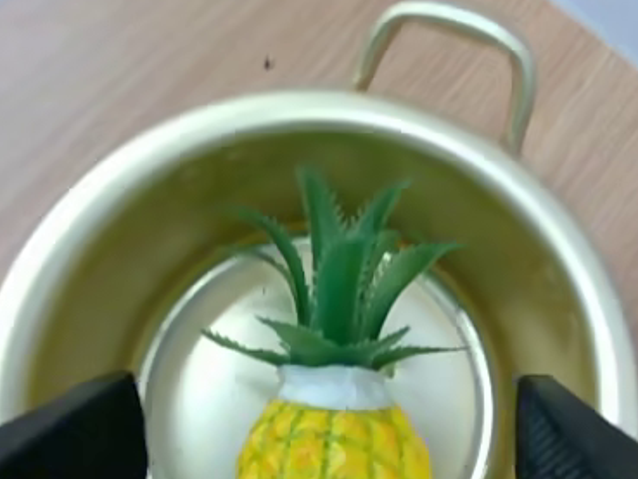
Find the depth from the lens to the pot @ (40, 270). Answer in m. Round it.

0.18 m from the camera.

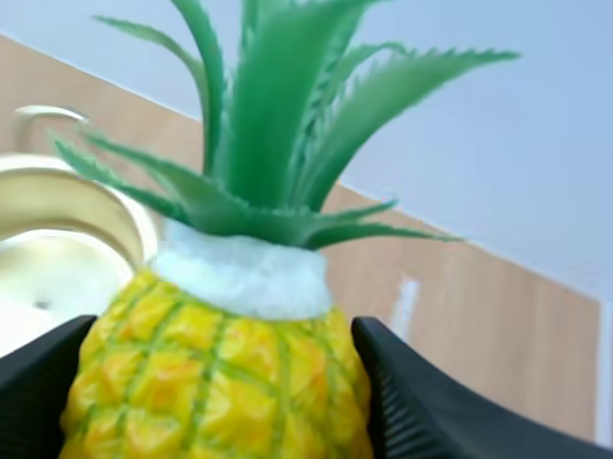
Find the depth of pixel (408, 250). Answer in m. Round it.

0.42 m from the camera.

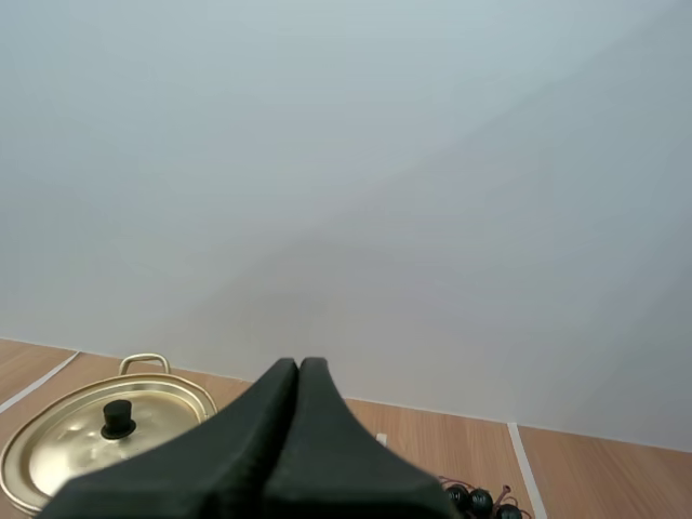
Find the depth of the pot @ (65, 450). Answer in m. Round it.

0.35 m from the camera.

